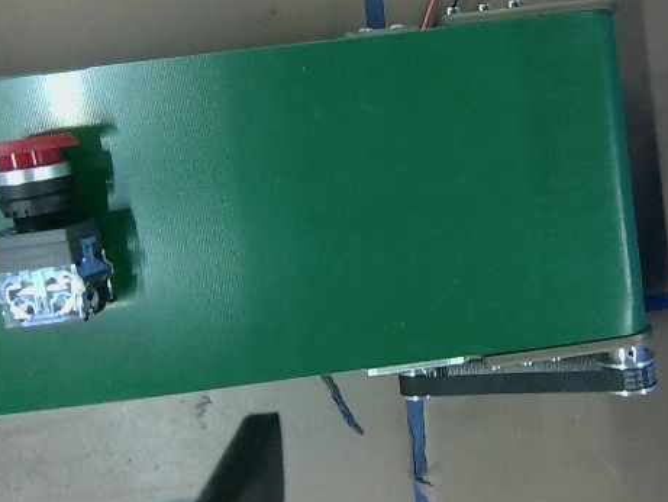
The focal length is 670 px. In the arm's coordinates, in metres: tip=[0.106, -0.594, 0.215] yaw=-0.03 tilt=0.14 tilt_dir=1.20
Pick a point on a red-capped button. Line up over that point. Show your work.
Red-capped button: pixel (32, 153)
Where the gripper would land: (445, 317)
Error right in the image ≈ -0.174 m
Error up in the image ≈ 0.077 m
Image right, in the arm's axes = (cos(yaw), sin(yaw)) = (cos(-0.03), sin(-0.03)) = (1.000, -0.030)
Image up, in the arm's axes = (-sin(yaw), cos(yaw)) = (0.030, 1.000)
Move = error right * image right + error up * image up = -0.174 * (1.000, -0.030) + 0.077 * (0.030, 1.000) = (-0.172, 0.082) m
New position = tip + move = (0.106, -0.594) + (-0.172, 0.082) = (-0.066, -0.512) m
Distance to move = sqrt((-0.172)^2 + 0.082^2) = 0.191 m
Lined up before moving (within 0.02 m)? 0.191 >= 0.02, so no
